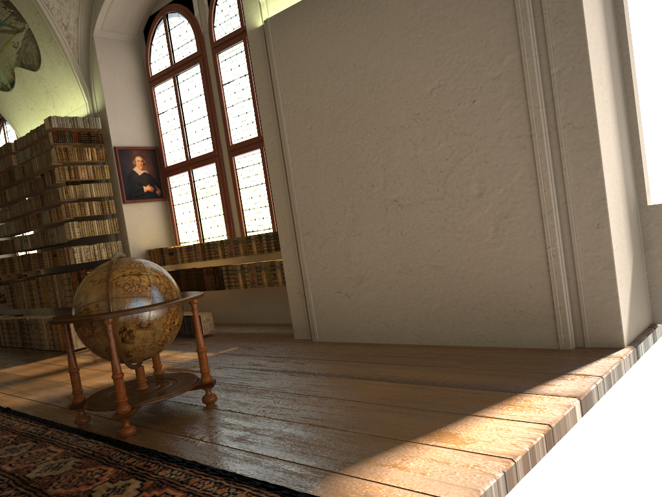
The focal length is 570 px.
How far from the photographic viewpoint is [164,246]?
10576 mm

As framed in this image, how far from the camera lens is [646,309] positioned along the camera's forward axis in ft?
17.8

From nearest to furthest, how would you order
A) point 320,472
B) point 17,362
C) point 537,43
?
point 320,472
point 537,43
point 17,362

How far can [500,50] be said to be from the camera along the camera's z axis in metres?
5.11

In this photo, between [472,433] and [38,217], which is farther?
[38,217]

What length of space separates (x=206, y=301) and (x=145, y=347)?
223 inches

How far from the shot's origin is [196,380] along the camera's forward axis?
16.4 feet

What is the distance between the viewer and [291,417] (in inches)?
172

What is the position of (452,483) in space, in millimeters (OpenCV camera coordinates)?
(617, 1138, 2917)

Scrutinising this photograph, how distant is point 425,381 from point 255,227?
16.5 feet

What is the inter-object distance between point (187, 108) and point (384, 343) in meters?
5.78

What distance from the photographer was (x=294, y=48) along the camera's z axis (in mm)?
6723

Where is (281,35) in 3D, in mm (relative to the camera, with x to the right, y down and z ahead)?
(-589, -2673, 6827)

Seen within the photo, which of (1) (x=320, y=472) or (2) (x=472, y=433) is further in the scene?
(2) (x=472, y=433)

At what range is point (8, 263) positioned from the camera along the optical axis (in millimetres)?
11339

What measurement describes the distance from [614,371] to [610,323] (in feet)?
2.04

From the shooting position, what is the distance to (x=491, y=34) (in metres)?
5.14

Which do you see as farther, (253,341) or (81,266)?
(81,266)

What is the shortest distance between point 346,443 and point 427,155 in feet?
10.4

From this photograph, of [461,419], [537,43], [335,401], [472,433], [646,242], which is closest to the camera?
[472,433]

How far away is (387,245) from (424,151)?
110 cm

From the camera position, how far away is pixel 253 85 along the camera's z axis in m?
8.59

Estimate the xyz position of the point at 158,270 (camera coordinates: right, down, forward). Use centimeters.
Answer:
(-147, 9, 486)
